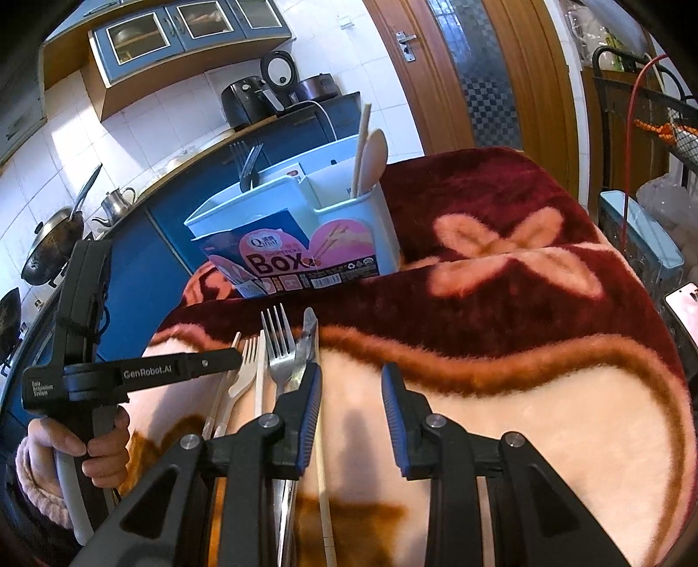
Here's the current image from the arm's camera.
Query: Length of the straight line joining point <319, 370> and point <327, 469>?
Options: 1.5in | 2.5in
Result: 2.5in
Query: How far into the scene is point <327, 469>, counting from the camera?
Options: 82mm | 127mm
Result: 127mm
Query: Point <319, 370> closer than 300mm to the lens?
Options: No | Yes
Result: Yes
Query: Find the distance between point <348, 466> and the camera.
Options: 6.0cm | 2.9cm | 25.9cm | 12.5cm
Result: 12.5cm
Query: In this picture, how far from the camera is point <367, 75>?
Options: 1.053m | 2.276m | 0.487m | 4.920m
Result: 1.053m
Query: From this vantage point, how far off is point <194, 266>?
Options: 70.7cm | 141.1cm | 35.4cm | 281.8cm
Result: 70.7cm
